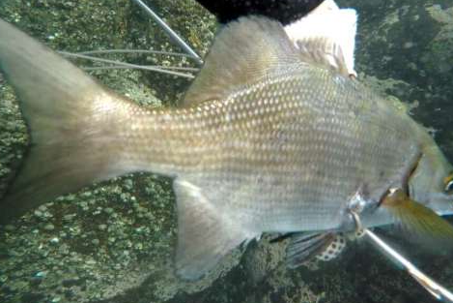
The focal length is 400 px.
Give the depth of the white glove relative to the camera.
(1) 226 millimeters
(2) 422 millimeters
(3) 121 millimeters
(4) 65 millimeters

(2)

